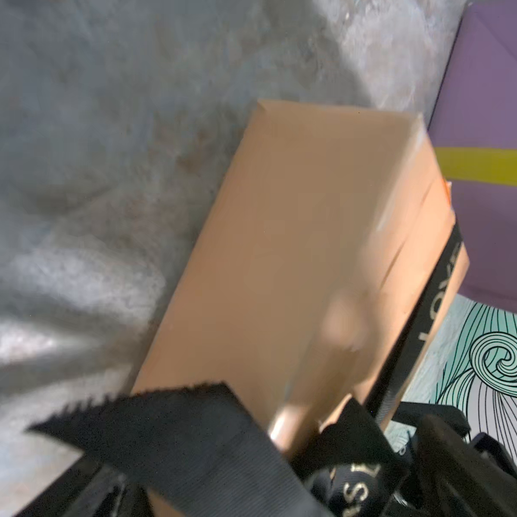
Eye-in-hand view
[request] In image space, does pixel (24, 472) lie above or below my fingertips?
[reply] below
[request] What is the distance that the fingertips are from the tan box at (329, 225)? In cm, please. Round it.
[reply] 6 cm
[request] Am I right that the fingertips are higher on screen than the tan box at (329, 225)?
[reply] no
